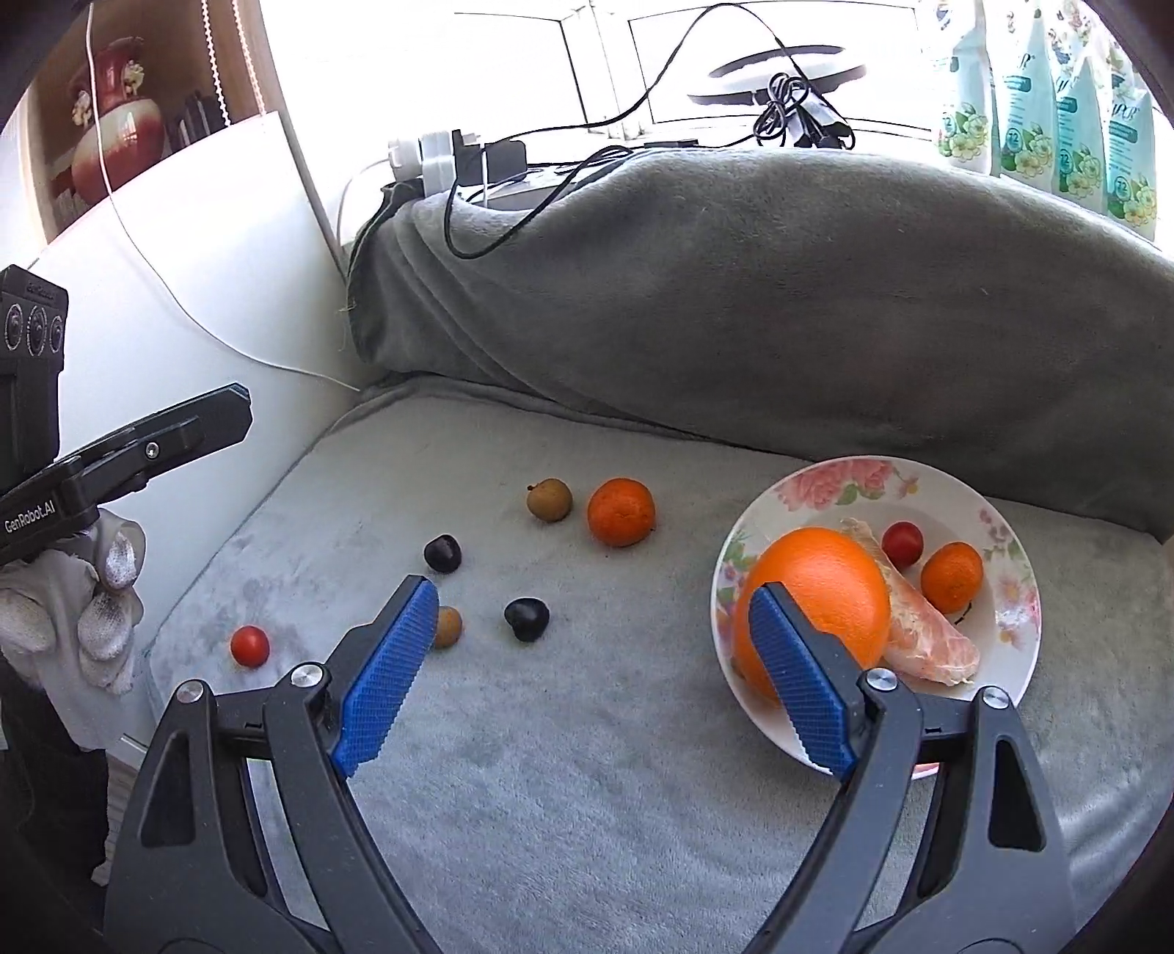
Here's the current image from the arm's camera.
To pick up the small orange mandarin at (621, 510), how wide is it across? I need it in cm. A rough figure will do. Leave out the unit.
4
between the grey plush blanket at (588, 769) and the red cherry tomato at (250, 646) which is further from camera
red cherry tomato
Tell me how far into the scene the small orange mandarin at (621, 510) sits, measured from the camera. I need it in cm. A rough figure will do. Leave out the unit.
25
